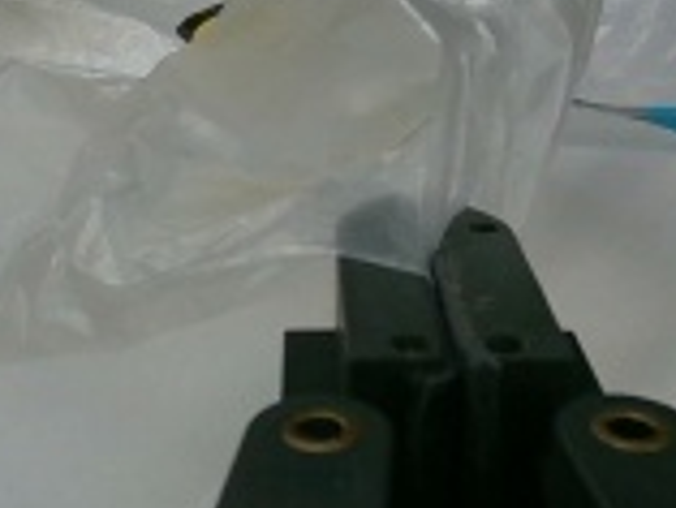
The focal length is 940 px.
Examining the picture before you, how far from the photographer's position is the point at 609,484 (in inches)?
2.60

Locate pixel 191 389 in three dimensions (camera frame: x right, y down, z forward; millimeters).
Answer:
(-46, 42, 295)

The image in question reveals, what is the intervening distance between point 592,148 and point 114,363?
20.1 centimetres

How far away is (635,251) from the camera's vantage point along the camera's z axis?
1.066ft

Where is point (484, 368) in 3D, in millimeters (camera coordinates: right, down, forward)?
(13, 10, 81)

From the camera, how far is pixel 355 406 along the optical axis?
0.076 m

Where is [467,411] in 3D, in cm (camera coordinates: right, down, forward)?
(1.1, 1.4, 8.3)

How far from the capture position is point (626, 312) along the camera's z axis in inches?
11.94

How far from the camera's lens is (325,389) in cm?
8.8

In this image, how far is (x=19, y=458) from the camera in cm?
28.1

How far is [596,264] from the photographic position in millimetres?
321

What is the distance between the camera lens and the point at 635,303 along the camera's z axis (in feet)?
1.005

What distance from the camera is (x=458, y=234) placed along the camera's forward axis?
0.120m
